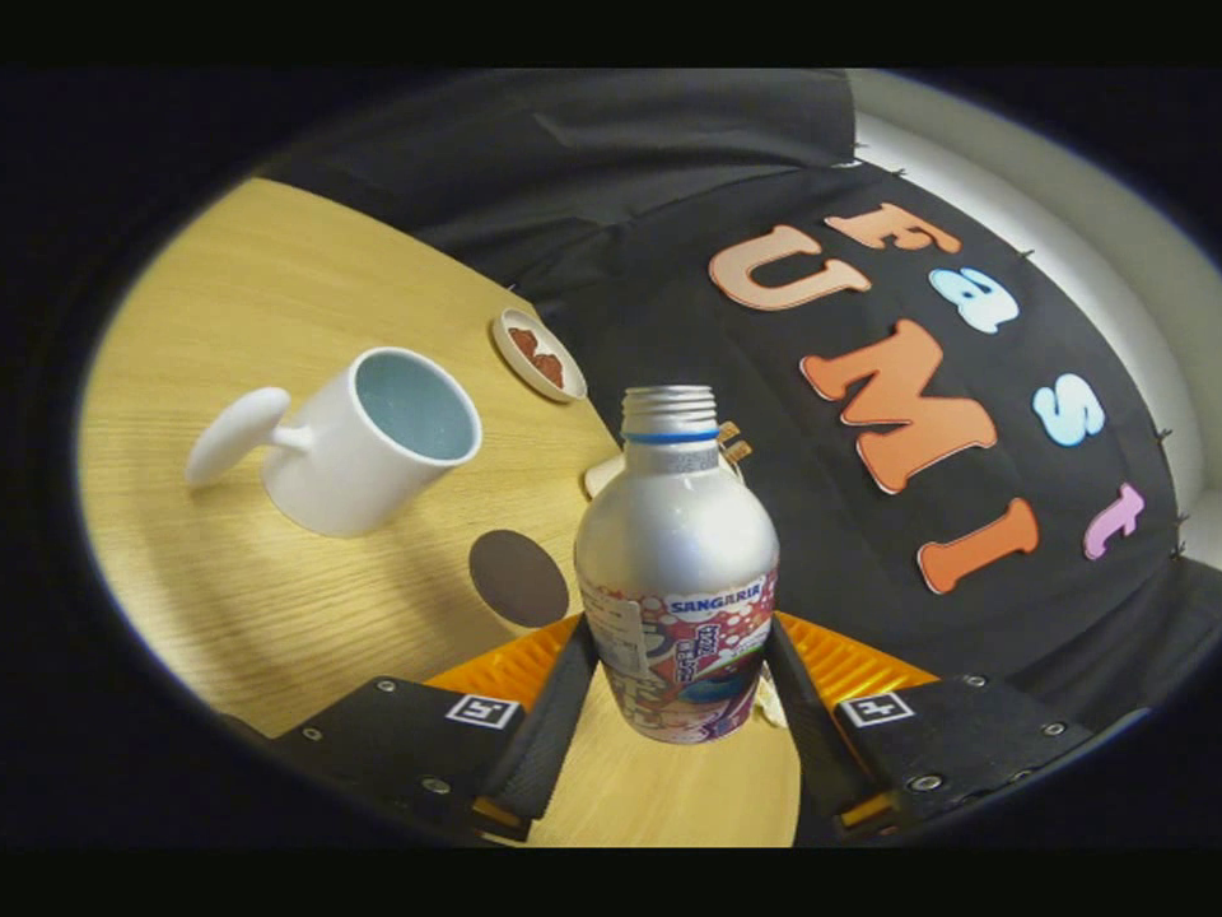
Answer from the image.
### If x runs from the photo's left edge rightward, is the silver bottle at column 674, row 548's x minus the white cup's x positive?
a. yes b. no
a.

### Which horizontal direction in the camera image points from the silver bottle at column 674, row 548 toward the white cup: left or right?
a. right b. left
b.

